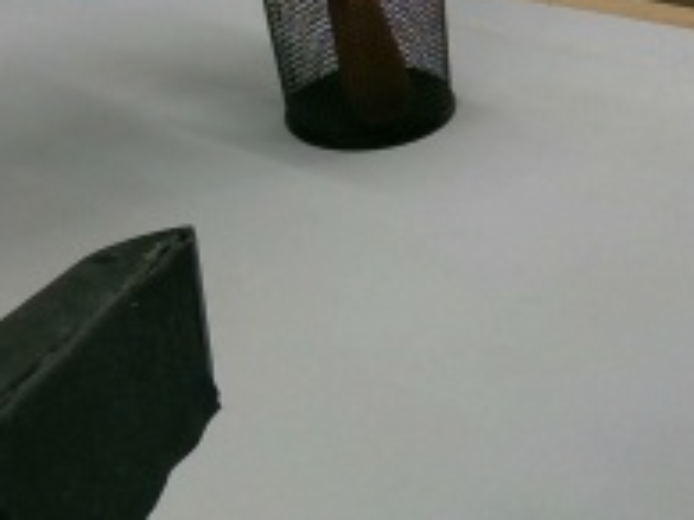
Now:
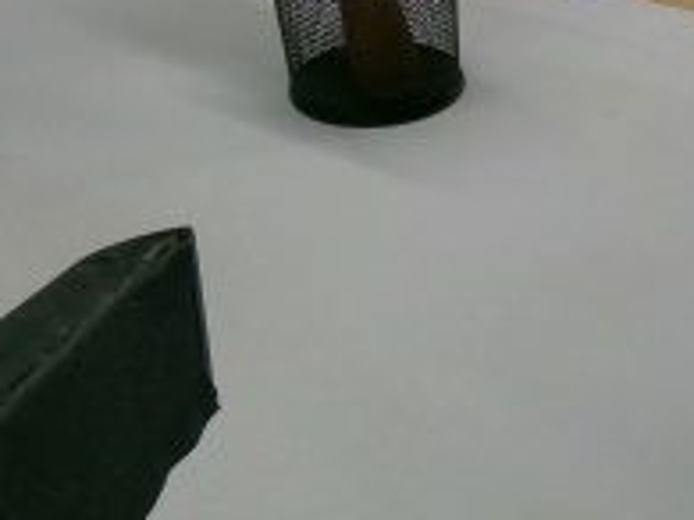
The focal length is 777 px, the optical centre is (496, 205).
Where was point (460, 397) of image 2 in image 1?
[456, 412]
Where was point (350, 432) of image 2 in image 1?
[348, 449]
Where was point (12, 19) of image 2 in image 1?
[14, 55]
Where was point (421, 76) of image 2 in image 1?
[413, 100]
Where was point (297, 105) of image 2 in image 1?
[293, 130]
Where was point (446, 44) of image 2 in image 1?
[437, 68]
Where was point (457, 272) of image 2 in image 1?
[451, 290]
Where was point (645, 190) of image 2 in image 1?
[636, 204]
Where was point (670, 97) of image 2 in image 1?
[660, 113]
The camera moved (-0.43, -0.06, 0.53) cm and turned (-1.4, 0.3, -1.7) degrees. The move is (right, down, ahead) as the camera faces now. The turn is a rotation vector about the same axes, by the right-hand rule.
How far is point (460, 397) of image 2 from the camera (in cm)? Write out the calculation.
Match in image 1: (456, 412)
Lens distortion: small
Corrected for the turn = (456, 412) rotated by (1.4, -0.3, 1.7) degrees = (446, 391)
Shift in x = 446 - 460 = -14 px
Pixels from centre = 446 - 496 = -50 px
Depth = (focal length × move right - pixels from centre × move ahead) / shift = (777 × (-0.43) - (-50) × 0.53) / (-14) = (-334.11 - (-26.5)) / (-14) = -307.61 / (-14) = 22.0 cm
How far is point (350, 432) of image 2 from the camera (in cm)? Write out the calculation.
Match in image 1: (348, 449)
Lens distortion: small
Corrected for the turn = (348, 449) rotated by (1.4, -0.3, 1.7) degrees = (338, 424)
Shift in x = 338 - 350 = -12 px
Pixels from centre = 338 - 496 = -158 px
Depth = (focal length × move right - pixels from centre × move ahead) / shift = (777 × (-0.43) - (-158) × 0.53) / (-12) = (-334.11 - (-83.74)) / (-12) = -250.37 / (-12) = 20.9 cm
